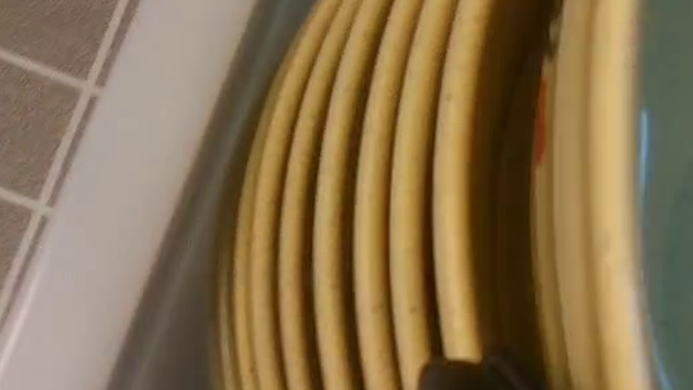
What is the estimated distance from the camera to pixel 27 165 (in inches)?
13.54

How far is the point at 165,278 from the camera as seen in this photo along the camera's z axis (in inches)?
9.21

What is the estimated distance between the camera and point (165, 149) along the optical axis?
0.22 meters

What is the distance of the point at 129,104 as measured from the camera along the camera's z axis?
225 millimetres

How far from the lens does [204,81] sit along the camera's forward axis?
0.744 ft

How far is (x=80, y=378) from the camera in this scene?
21.2cm

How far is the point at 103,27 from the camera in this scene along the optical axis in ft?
1.17

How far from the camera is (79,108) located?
0.35 metres

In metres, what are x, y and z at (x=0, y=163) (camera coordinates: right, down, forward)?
(-0.099, -0.009, 0.342)

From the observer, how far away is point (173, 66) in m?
0.23

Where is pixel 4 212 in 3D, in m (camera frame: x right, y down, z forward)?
(-0.097, 0.005, 0.340)
